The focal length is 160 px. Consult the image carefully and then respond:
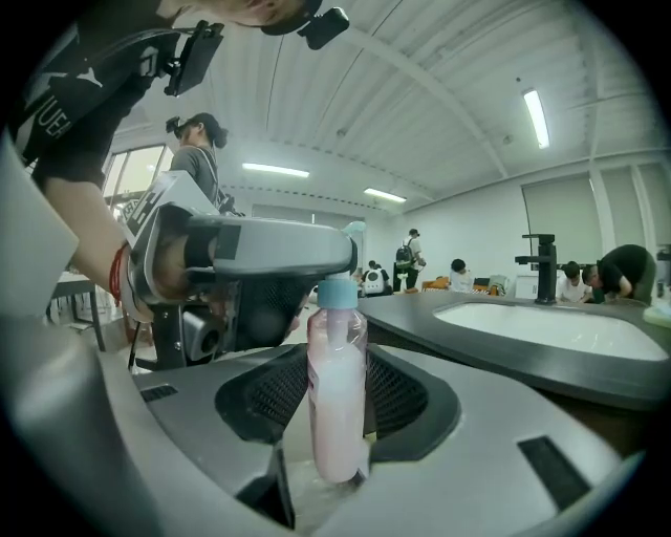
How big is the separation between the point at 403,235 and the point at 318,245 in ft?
17.291

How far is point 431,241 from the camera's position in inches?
153.71

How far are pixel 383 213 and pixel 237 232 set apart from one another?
5676 millimetres

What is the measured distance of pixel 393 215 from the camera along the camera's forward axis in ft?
16.726

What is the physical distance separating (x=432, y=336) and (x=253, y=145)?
3.215 metres

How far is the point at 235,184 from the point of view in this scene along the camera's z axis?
320.0 centimetres

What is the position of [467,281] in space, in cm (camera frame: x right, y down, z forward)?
(212.6, 21.0, 214.7)

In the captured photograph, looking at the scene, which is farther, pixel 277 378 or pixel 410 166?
pixel 410 166

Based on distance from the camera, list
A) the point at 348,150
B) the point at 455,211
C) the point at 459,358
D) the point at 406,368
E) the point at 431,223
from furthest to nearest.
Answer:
1. the point at 431,223
2. the point at 455,211
3. the point at 348,150
4. the point at 459,358
5. the point at 406,368

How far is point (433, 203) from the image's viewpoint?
3.779 m

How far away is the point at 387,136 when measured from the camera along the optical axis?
1.969 meters

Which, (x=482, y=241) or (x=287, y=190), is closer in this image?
(x=482, y=241)

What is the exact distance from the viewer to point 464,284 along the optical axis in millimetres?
2152

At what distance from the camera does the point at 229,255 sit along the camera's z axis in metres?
0.068

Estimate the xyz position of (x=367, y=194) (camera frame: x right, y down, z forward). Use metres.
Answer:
(0.847, -2.020, 4.041)

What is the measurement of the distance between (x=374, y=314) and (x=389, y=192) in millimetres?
3754

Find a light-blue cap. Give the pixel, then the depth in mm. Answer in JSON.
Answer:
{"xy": [338, 294], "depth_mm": 87}

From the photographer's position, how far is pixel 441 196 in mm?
3420
